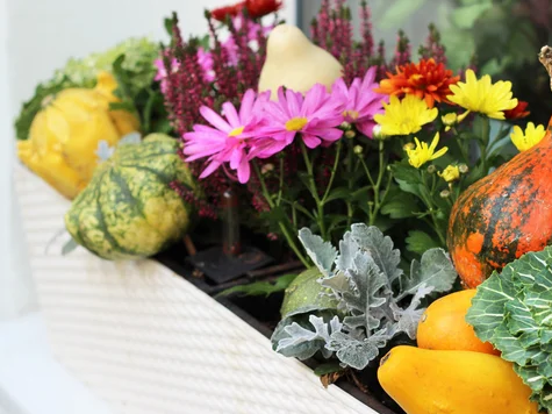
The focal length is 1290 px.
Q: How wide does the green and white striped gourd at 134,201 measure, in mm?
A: Maybe 91 mm.
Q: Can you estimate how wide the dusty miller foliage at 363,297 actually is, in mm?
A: Around 133 mm, I'd say.
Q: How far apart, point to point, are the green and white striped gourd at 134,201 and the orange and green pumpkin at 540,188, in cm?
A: 39.3 cm or so.
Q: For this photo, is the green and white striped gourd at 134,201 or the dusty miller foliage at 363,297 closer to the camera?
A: The dusty miller foliage.
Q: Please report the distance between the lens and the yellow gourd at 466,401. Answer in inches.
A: Around 30.8 in.
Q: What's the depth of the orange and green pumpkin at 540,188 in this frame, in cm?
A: It's about 83.4 cm away.
